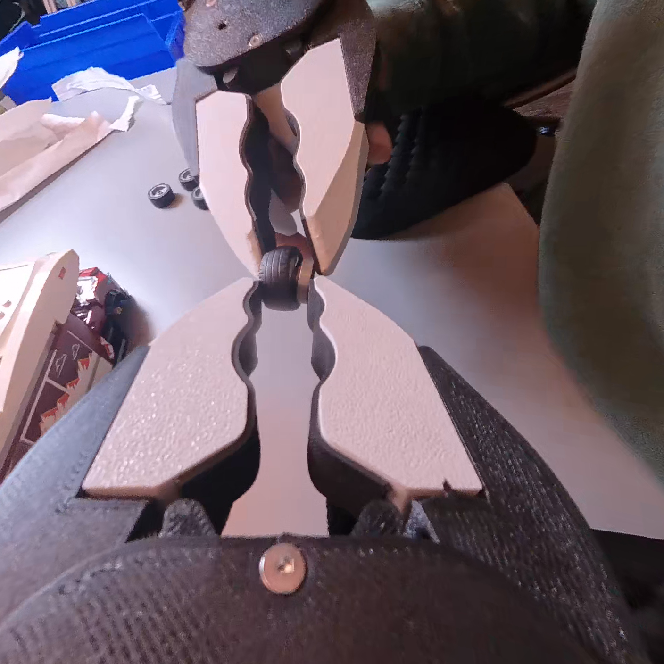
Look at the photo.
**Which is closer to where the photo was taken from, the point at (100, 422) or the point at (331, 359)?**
point at (100, 422)

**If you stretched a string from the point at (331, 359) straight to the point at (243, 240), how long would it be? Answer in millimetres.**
70

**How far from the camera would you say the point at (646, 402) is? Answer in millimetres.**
185

